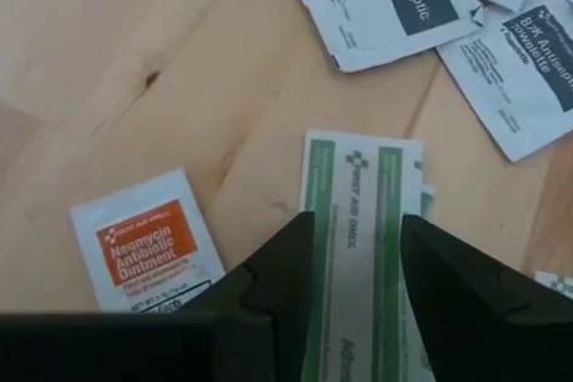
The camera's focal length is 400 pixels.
Lining the jaws up with the green-striped strip requires a translation of 0.1 cm to the left and 0.4 cm down.
The left-right offset of the orange ointment packet with respect to the end effector is 5.7 cm to the left.
On the wrist cam picture, the orange ointment packet is away from where the fingers aim, vertically, by 0.3 cm down.
